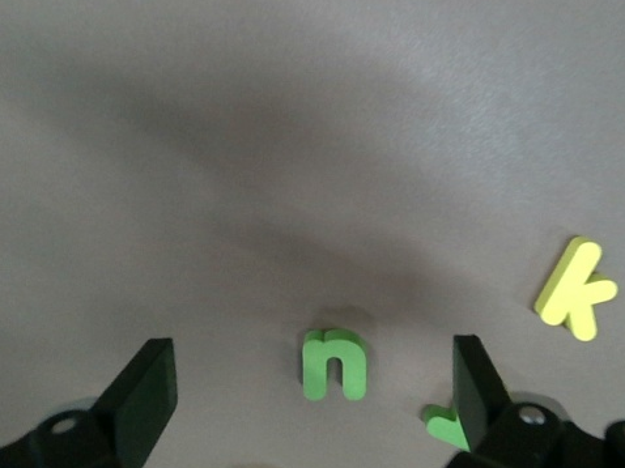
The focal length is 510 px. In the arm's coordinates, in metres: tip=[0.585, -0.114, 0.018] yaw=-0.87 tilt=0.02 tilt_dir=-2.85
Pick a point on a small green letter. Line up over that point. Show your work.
Small green letter: pixel (340, 344)
Going straight down, the gripper lands at: (318, 316)
Offset right in the image ≈ 0.009 m
Offset up in the image ≈ -0.009 m
Image right, in the arm's axes = (cos(yaw), sin(yaw)) = (cos(-0.87), sin(-0.87)) = (0.645, -0.764)
Image up, in the arm's axes = (-sin(yaw), cos(yaw)) = (0.764, 0.645)
Move = offset right × image right + offset up × image up = 0.009 × (0.645, -0.764) + (-0.009) × (0.764, 0.645) = (-0.001, -0.013) m
New position = tip + move = (0.585, -0.114) + (-0.001, -0.013) = (0.584, -0.127) m
Length of the move = √((-0.001)² + (-0.013)²) = 0.013 m
Already lined up (within 0.02 m)? 0.013 < 0.02, so yes
